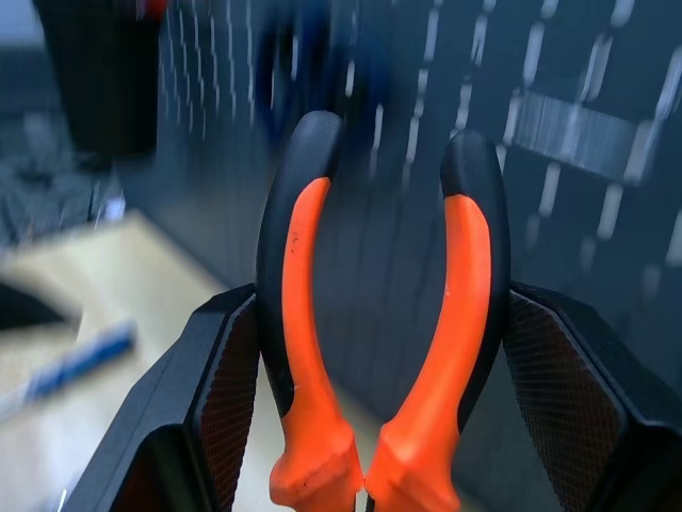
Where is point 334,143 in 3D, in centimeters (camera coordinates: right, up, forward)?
(0.0, 2.5, 9.3)

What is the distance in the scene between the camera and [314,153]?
0.301 feet

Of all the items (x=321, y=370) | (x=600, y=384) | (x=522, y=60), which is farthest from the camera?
(x=522, y=60)

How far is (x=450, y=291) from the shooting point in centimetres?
8.7

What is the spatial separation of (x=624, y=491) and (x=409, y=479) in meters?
0.033

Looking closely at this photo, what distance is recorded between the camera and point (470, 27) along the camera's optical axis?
14.1 cm

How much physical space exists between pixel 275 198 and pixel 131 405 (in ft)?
0.157

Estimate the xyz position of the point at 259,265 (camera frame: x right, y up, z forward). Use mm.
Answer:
(-16, -2, 89)

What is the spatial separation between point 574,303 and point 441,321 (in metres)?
0.025

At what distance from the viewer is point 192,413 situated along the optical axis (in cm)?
6.0

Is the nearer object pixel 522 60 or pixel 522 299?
pixel 522 299

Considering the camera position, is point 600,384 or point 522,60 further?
point 522,60

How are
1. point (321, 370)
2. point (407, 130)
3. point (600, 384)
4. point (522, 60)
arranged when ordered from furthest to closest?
point (407, 130), point (522, 60), point (321, 370), point (600, 384)

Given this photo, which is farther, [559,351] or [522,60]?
[522,60]

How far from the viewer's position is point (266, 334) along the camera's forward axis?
0.278 ft

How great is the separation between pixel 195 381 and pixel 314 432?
28 mm

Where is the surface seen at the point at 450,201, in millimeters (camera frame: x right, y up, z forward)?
(25, 12, 93)

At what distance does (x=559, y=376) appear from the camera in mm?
72

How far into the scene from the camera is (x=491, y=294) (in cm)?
8.5

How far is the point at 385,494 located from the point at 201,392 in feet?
0.131

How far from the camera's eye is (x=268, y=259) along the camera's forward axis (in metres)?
0.087

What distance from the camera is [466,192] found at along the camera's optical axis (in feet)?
0.295

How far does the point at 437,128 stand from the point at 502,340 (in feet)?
0.313
